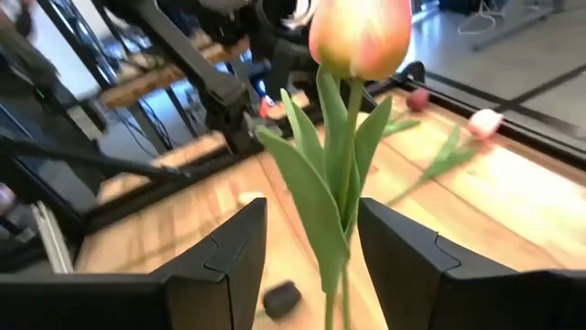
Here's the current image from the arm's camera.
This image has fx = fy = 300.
- The gripper should point straight at the pink tulip located at [360, 33]. How far must it move in each in-plane direction? Answer in a sentence.
- Move 19 mm right and 63 mm up to align with the pink tulip located at [360, 33].
- How far away along the pointing direction is the pink tulip located at [360, 33] from the gripper fingertips? Tell me briefly.
- 43 mm.
